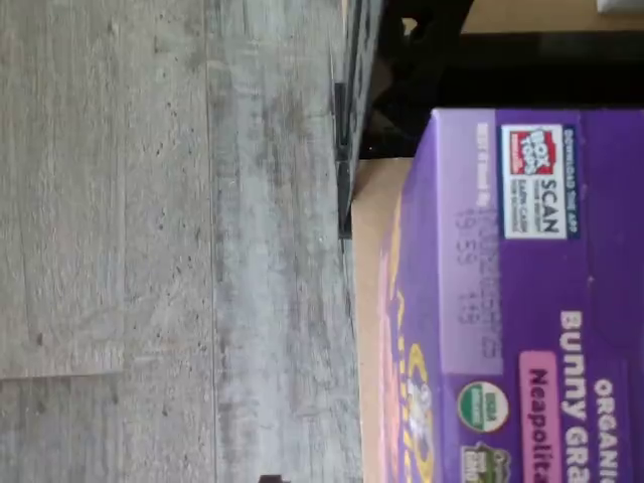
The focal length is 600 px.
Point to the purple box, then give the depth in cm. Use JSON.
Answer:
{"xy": [523, 303], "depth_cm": 12.6}

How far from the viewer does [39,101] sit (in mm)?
418

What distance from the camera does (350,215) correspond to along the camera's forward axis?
1.215 ft

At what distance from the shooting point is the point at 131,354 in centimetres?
39.1

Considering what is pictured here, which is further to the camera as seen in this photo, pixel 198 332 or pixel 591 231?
pixel 198 332

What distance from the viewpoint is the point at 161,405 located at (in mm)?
387

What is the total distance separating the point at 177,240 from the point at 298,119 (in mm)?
118

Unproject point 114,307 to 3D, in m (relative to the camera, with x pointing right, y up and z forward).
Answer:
(-0.141, -0.036, 0.396)

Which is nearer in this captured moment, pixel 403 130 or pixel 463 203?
pixel 463 203

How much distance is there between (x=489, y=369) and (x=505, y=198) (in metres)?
0.036

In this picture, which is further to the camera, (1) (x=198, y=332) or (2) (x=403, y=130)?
(1) (x=198, y=332)

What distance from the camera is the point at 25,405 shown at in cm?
38.5

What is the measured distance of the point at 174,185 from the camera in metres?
0.411

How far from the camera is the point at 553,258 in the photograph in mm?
127

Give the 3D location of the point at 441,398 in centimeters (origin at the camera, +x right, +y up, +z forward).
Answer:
(2.3, -3.0, 12.6)

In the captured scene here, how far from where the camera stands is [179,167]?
41.3 centimetres

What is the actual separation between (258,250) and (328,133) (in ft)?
0.312

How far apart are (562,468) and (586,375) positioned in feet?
0.062
